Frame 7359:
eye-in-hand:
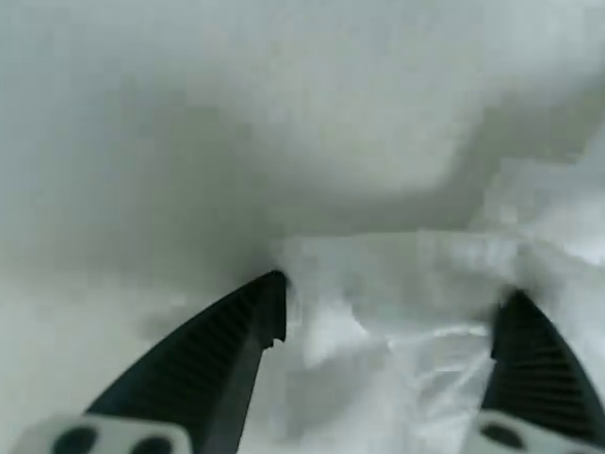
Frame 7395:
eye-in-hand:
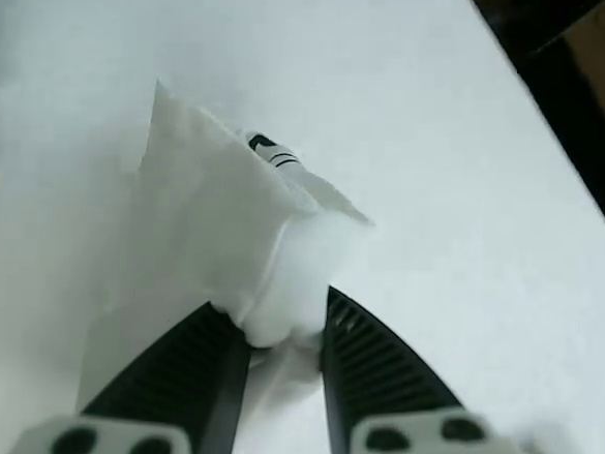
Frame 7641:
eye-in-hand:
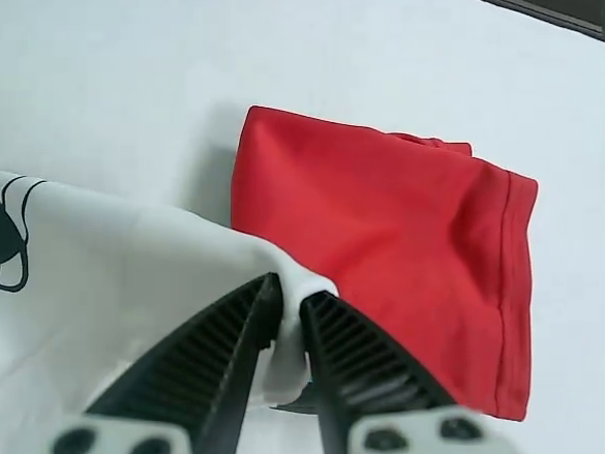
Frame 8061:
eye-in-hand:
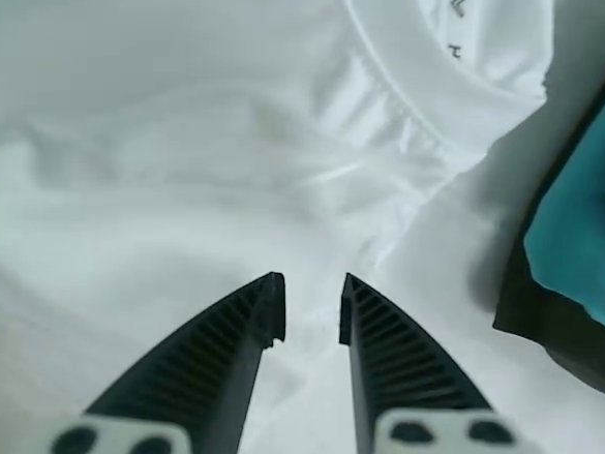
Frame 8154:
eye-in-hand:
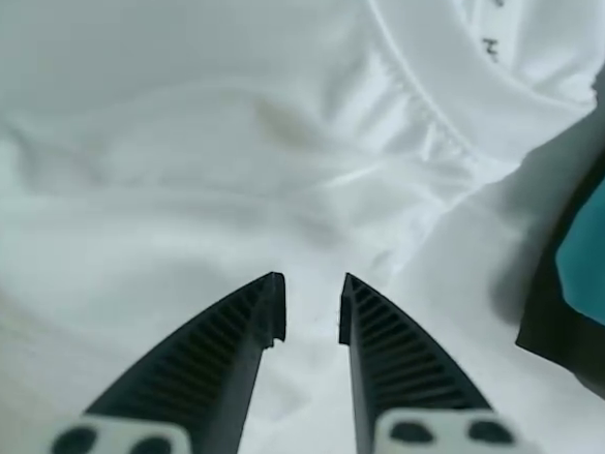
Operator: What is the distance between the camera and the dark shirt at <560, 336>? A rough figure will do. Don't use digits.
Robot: fourteen centimetres
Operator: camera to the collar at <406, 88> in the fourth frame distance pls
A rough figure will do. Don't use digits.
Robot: sixteen centimetres
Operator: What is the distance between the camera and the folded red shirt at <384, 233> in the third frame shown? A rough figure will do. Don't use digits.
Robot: twenty-six centimetres
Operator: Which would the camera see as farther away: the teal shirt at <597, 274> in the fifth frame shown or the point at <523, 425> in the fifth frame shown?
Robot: the point at <523, 425> in the fifth frame shown
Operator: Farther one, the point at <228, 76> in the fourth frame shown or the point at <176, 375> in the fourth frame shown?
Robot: the point at <228, 76> in the fourth frame shown
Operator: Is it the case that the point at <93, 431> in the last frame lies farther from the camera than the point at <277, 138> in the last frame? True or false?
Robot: false
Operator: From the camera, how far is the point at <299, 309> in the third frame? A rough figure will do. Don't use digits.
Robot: thirteen centimetres
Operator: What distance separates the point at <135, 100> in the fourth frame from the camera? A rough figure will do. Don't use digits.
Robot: sixteen centimetres
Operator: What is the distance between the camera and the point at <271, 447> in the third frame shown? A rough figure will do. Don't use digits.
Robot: twenty-seven centimetres
